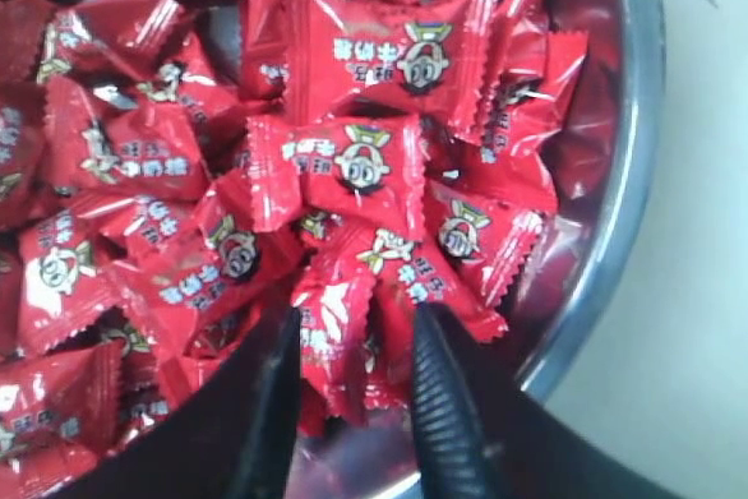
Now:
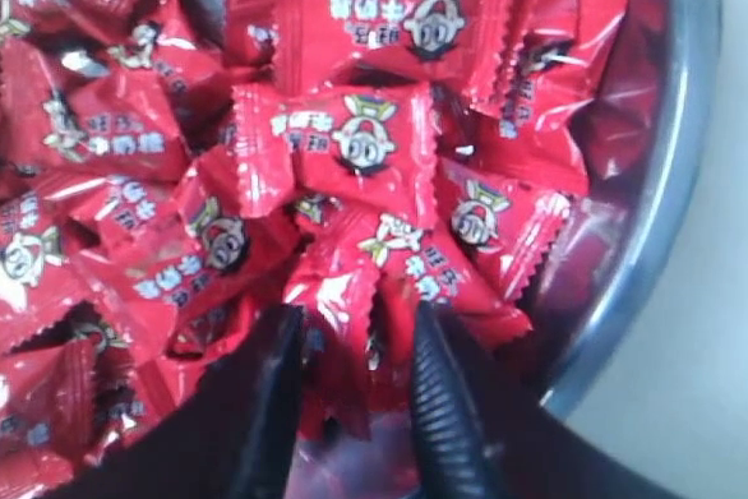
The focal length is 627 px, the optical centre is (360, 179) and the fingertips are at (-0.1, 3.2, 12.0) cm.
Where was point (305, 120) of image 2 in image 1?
[311, 146]
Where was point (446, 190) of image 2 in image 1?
[434, 209]
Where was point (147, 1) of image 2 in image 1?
[172, 43]
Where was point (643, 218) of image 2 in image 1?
[603, 232]
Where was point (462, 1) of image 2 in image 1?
[446, 45]
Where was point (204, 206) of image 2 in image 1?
[221, 222]
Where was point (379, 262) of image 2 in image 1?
[375, 270]
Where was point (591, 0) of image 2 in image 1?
[557, 44]
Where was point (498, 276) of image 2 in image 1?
[480, 285]
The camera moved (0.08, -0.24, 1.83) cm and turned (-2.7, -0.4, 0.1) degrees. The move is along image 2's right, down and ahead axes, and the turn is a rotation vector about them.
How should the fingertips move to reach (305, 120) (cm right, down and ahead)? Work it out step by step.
Same point in image 1: (311, 146)
Lens distortion: small
With the camera's turn undone = (311, 146) rotated by (2.7, 0.4, -0.1) degrees = (315, 116)
Parallax in x = 315 − 305 = 10 px
Pixels from centre = 315 − 360 = -45 px
Depth = (focal length × move right − pixels from centre × move ahead) ÷ parallax = (627 × 0.08 − (-45) × 1.83) ÷ 10 = (50.16 − (-82.35)) ÷ 10 = 132.51 ÷ 10 = 13.3 cm
Right of the camera = (x − centre x) × depth ÷ focal length = (305 − 360) × 13.3 ÷ 627 = -1.2 cm
Down from the camera = (y − centre y) × depth ÷ focal length = (120 − 179) × 13.3 ÷ 627 = -1.3 cm
From the fingertips = (right, down, depth) − fingertips = (-1.2, -1.3, 13.3) − (-0.1, 3.2, 12.0) = (-1.1, -4.5, 1.3) cm
Would the fingertips close on that exact spot? no
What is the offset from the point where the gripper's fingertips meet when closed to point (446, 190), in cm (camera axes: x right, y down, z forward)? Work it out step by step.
Same point in image 1: (434, 209)
Lens distortion: small
With the camera's turn undone = (434, 209) rotated by (2.7, 0.4, -0.1) degrees = (438, 179)
Parallax in y = 179 − 190 = -11 px
Pixels from centre = 179 − 179 = 0 px
Depth = (focal length × move down − pixels from centre × move ahead) ÷ parallax = (627 × (-0.24) − 0 × 1.83) ÷ (-11) = (-150.48 − 0) ÷ (-11) = -150.48 ÷ (-11) = 13.7 cm
Right of the camera = (x − centre x) × depth ÷ focal length = (446 − 360) × 13.7 ÷ 627 = 1.9 cm
Down from the camera = (y − centre y) × depth ÷ focal length = (190 − 179) × 13.7 ÷ 627 = 0.2 cm
From the fingertips = (right, down, depth) − fingertips = (1.9, 0.2, 13.7) − (-0.1, 3.2, 12.0) = (2.0, -3.0, 1.7) cm
Would the fingertips close on that exact spot? no
